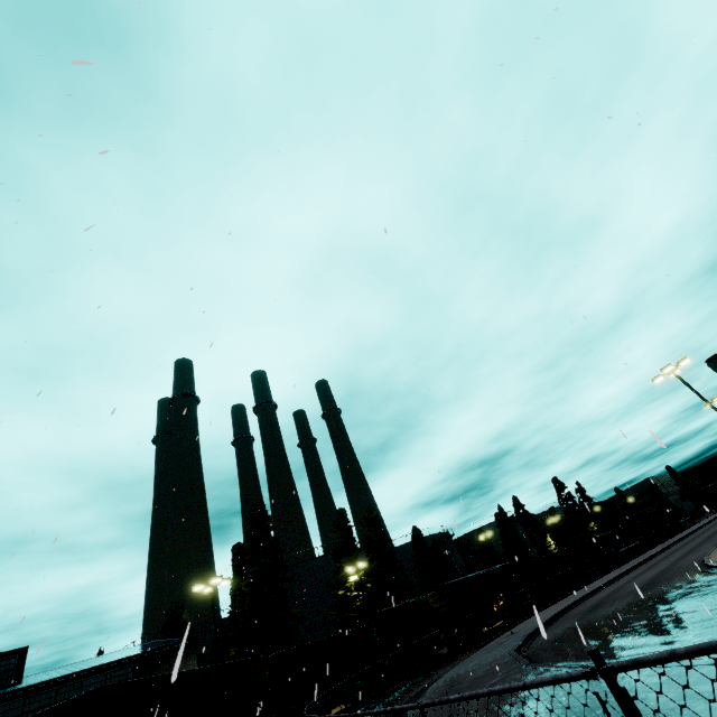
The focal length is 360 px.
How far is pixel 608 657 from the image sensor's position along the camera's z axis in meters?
12.2

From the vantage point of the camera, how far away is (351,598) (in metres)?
37.1

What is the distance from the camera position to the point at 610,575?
1693 inches

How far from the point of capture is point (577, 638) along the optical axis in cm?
1762

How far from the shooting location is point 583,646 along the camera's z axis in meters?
15.3

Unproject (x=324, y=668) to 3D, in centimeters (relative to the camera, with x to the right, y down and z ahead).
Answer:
(-224, 2028, 2347)

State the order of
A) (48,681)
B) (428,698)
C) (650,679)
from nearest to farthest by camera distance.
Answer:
(650,679)
(428,698)
(48,681)

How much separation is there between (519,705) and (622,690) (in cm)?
1231

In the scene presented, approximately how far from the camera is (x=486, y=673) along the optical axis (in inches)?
669

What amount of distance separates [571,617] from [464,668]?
9070mm

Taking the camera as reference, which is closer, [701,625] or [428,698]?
[701,625]

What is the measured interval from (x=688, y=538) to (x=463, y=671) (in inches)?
2058

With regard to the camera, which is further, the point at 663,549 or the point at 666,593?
the point at 663,549

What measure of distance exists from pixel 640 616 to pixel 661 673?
68.9ft

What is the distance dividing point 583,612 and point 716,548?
9.75 m

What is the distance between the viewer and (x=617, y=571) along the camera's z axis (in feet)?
140

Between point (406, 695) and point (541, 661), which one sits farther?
point (406, 695)

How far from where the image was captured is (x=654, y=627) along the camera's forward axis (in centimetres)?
1322

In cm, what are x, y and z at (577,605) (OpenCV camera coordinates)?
(1823, 2056, 2984)

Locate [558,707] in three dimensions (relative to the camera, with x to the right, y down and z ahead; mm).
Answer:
(4855, 8472, 8703)

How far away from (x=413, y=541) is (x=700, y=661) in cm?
4968

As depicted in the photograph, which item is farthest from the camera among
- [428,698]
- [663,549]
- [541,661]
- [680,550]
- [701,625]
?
[663,549]

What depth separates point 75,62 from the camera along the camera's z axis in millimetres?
2582
